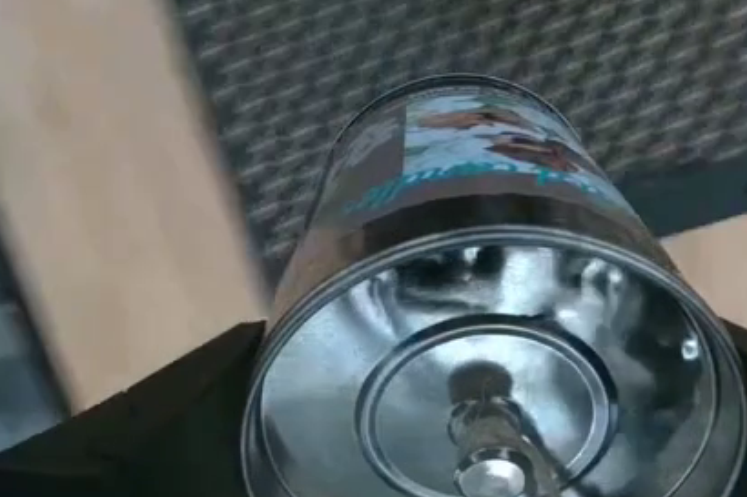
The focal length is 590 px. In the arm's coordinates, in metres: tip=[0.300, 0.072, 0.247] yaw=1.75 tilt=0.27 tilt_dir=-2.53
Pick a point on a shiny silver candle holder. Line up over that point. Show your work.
Shiny silver candle holder: at (494, 372)
Going straight down, the gripper lands at: (474, 340)
Gap right in the image ≈ 0.003 m
Gap up in the image ≈ 0.002 m
Image right, in the arm's axes = (cos(yaw), sin(yaw)) = (cos(1.75), sin(1.75)) = (-0.178, 0.984)
Image up, in the arm's axes = (-sin(yaw), cos(yaw)) = (-0.984, -0.178)
Move = gap right · image right + gap up · image up = 0.003 · (-0.178, 0.984) + 0.002 · (-0.984, -0.178) = (-0.003, 0.003) m
New position = tip + move = (0.300, 0.072) + (-0.003, 0.003) = (0.297, 0.075) m
Length of the move = √((-0.003)² + 0.003²) = 0.004 m
Lined up before moving (within 0.02 m)? 0.004 < 0.02, so yes
